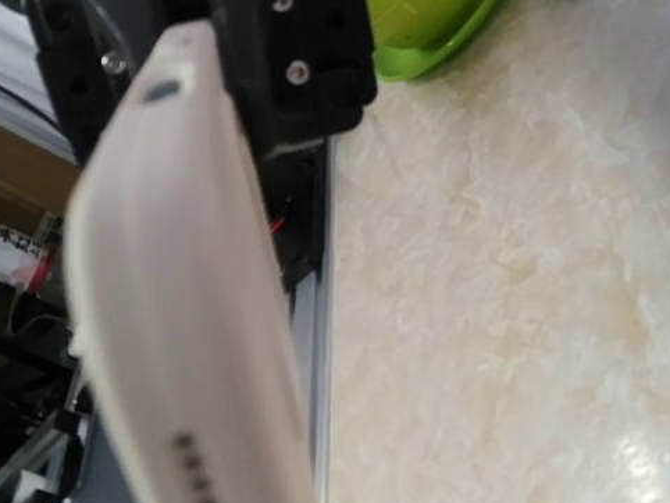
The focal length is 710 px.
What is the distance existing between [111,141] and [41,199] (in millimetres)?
1741

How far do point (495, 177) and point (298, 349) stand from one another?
173 millimetres

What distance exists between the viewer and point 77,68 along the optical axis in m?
0.201

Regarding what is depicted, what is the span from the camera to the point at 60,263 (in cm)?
98.1

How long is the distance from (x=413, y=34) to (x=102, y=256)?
452 millimetres

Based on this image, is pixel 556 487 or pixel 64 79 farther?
pixel 556 487

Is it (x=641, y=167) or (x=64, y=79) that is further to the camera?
(x=641, y=167)

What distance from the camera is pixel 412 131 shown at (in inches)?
18.59

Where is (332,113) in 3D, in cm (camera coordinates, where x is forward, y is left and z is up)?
(21.9, 0.1, 4.3)

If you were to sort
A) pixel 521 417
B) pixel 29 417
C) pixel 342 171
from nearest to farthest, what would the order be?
pixel 521 417
pixel 342 171
pixel 29 417

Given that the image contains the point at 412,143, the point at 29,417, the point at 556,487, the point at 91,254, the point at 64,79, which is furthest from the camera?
the point at 29,417

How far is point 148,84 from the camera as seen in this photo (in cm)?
9.5

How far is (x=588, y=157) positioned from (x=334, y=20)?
0.160 metres

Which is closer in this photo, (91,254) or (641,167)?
(91,254)

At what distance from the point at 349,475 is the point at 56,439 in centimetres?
59.8

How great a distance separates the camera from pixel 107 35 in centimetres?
16.9

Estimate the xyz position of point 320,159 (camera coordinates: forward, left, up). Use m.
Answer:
(0.560, 0.011, 0.073)

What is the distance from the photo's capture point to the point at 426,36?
47.6 cm

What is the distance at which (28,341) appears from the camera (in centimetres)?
333.5

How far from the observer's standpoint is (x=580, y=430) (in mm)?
254

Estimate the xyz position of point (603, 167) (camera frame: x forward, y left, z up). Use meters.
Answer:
(0.307, -0.120, 0.038)

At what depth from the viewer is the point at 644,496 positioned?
21.9cm

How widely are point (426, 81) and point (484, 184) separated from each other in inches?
5.47
